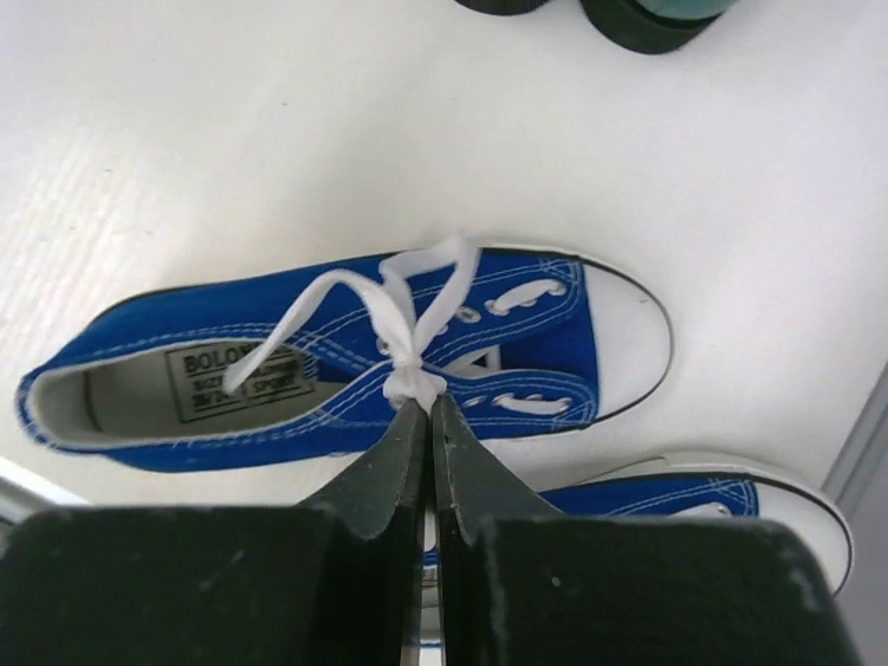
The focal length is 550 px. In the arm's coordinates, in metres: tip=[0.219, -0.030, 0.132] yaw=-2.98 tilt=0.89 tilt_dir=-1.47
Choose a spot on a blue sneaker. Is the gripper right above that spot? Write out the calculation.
Blue sneaker: at (285, 366)
Spot straight below the gripper: (414, 382)
Offset right in the image ≈ -0.054 m
Offset up in the image ≈ 0.009 m
Image right, in the arm's axes = (cos(yaw), sin(yaw)) = (cos(-2.98), sin(-2.98)) = (-0.987, -0.161)
Image up, in the arm's axes = (-sin(yaw), cos(yaw)) = (0.161, -0.987)
Move = offset right * image right + offset up * image up = -0.054 * (-0.987, -0.161) + 0.009 * (0.161, -0.987) = (0.055, 0.000) m
New position = tip + move = (0.219, -0.030) + (0.055, 0.000) = (0.274, -0.030) m
Distance to move = sqrt(0.055^2 + 0.000^2) = 0.055 m
Lined up (within 0.02 m)? 0.055 >= 0.02, so no
